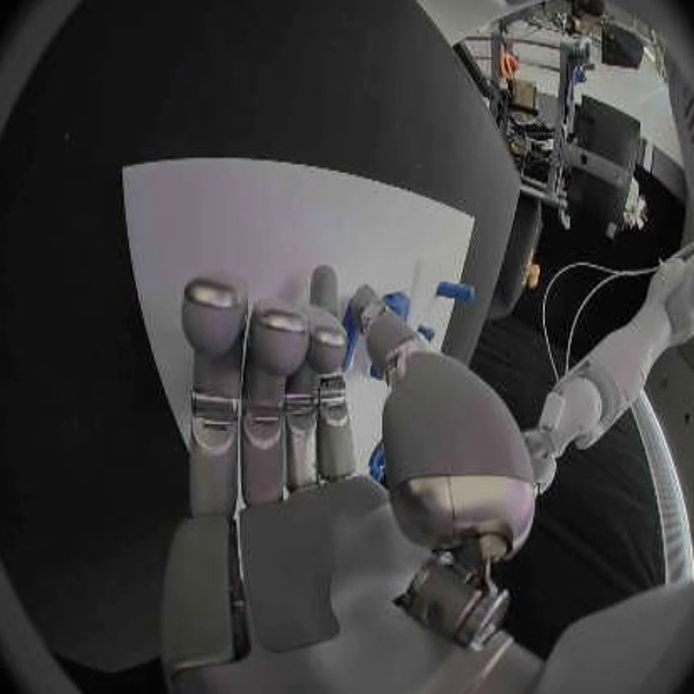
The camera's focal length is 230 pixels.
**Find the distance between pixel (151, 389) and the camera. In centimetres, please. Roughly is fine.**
9

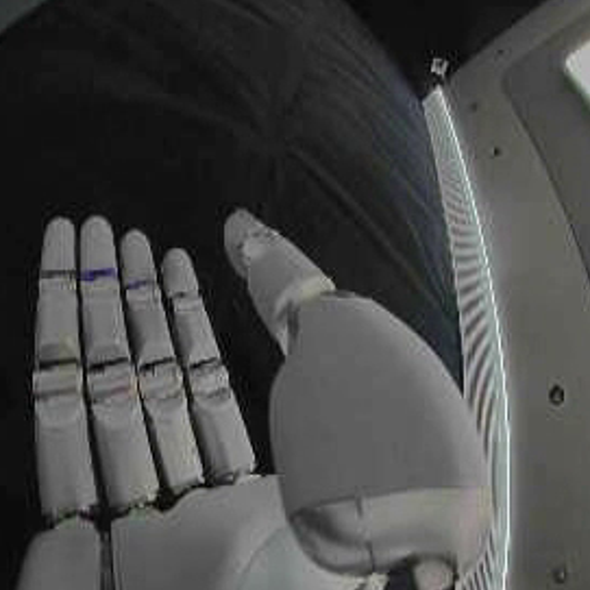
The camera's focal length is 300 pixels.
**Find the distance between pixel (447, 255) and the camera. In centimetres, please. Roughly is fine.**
199

